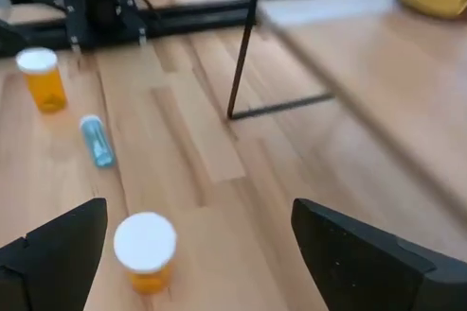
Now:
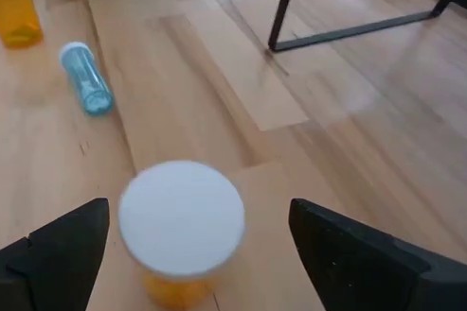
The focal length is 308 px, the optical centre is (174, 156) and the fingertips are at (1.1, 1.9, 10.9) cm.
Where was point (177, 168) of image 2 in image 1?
[146, 217]
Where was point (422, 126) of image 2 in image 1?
[321, 182]
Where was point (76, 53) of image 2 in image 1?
[90, 124]
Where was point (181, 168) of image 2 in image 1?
[148, 217]
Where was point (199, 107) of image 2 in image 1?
[172, 163]
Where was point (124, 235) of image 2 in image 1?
[116, 251]
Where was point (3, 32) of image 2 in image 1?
[38, 101]
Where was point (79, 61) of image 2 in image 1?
[92, 130]
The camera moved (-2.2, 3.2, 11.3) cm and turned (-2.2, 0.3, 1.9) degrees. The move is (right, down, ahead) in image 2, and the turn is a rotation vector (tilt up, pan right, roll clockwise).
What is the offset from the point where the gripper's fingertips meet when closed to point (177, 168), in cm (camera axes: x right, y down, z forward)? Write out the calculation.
Same point in image 1: (146, 217)
Lens distortion: small
Corrected for the turn = (146, 217) rotated by (2.2, -0.3, -1.9) degrees = (146, 206)
Disparity in y = 206 - 168 = 38 px
Pixels from centre = 206 - 156 = 50 px
Depth = (focal length * move down - pixels from centre * move ahead) / disparity = (308 * 3.2 - 50 * 11.3) / 38 = (985.6 - 565) / 38 = 420.6 / 38 = 11.1 cm
Right of the camera = (x - centre x) * depth / focal length = (177 - 174) * 11.1 / 308 = 0.1 cm
Down from the camera = (y - centre y) * depth / focal length = (168 - 156) * 11.1 / 308 = 0.4 cm
From the fingertips = (right, down, depth) - fingertips = (0.1, 0.4, 11.1) - (1.1, 1.9, 10.9) = (-1.0, -1.5, 0.2) cm
Would closing now pinch that exact spot? maybe
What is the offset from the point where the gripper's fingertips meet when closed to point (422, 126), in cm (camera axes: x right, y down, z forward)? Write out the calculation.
Same point in image 1: (321, 182)
Lens distortion: small
Corrected for the turn = (321, 182) rotated by (2.2, -0.3, -1.9) degrees = (319, 165)
Disparity in x = 319 - 422 = -103 px
Pixels from centre = 319 - 174 = 145 px
Depth = (focal length * move right - pixels from centre * move ahead) / disparity = (308 * (-2.2) - 145 * 11.3) / (-103) = (-677.6 - 1638.5) / (-103) = -2316.1 / (-103) = 22.5 cm
Right of the camera ≈ 18.3 cm
Down from the camera ≈ -2.2 cm
From the fingertips = (right, down, depth) - fingertips = (18.3, -2.2, 22.5) - (1.1, 1.9, 10.9) = (17.2, -4.1, 11.6) cm
Would closing now pinch that exact spot? no
